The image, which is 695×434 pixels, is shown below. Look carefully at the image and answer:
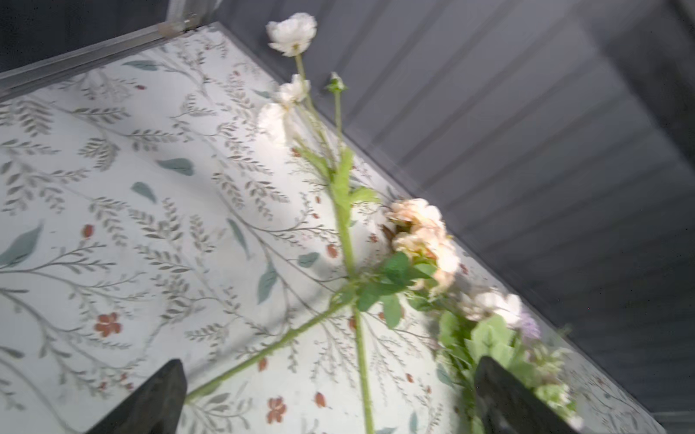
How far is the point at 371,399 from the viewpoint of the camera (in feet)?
0.883

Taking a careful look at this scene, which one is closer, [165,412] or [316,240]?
[165,412]

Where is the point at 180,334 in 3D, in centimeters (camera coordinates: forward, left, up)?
(20.0, 11.8, -7.7)

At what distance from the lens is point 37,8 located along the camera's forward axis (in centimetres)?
23.2

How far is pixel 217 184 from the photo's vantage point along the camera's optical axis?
27.1cm

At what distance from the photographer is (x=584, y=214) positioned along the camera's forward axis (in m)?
0.462

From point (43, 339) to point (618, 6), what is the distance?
1.789ft

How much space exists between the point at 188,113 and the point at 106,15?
0.485 ft

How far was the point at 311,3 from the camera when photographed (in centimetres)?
37.5

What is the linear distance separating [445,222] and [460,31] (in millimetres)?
287

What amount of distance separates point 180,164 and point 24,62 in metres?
0.171

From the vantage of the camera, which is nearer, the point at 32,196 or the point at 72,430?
the point at 72,430

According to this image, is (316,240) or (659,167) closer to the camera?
(316,240)

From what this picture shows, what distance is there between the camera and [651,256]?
1.561 feet

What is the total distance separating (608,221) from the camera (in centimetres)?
45.8

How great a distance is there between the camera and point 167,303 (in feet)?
0.664

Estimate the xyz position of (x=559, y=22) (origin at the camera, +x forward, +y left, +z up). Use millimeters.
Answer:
(328, -230, 200)

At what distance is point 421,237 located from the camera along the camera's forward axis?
0.351m

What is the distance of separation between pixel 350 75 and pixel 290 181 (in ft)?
0.626

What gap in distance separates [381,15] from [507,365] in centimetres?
39.8

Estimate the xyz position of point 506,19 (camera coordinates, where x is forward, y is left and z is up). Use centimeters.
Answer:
(33.7, -17.9, 21.1)

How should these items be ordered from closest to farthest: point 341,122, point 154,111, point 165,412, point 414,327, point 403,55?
point 165,412 → point 154,111 → point 414,327 → point 403,55 → point 341,122

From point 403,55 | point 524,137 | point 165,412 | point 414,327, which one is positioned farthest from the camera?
point 524,137
